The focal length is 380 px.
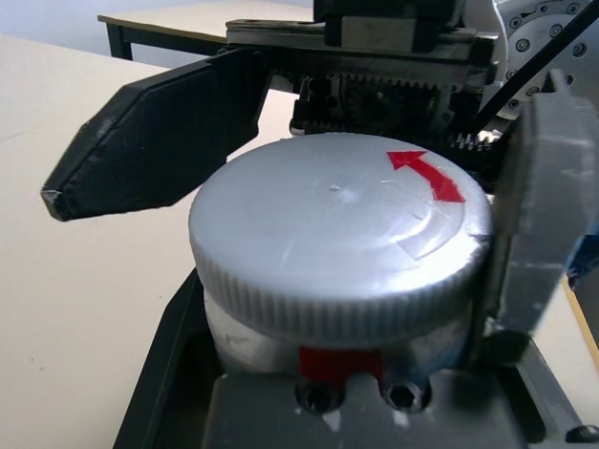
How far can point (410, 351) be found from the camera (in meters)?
0.064

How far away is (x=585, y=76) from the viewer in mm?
165

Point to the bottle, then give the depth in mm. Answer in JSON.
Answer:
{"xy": [279, 352], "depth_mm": 67}

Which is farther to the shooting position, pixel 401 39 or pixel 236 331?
pixel 401 39

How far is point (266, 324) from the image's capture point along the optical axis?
0.210ft

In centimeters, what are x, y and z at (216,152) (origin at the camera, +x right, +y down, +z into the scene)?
(-2.9, -2.5, 13.2)

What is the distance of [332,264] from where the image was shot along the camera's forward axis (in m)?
0.063

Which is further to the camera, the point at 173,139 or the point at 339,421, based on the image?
the point at 173,139

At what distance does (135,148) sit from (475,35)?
0.335 ft

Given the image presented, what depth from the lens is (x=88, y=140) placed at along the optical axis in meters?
0.098

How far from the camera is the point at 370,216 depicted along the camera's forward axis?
0.070 metres

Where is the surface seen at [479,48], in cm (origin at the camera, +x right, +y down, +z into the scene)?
(5.2, -5.1, 10.6)

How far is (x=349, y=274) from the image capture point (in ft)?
0.201

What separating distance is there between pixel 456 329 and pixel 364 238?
2.3 centimetres

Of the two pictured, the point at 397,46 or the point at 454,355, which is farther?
the point at 397,46

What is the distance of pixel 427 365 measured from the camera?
0.218ft

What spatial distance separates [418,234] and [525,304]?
20 millimetres

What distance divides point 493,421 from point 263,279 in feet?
0.134
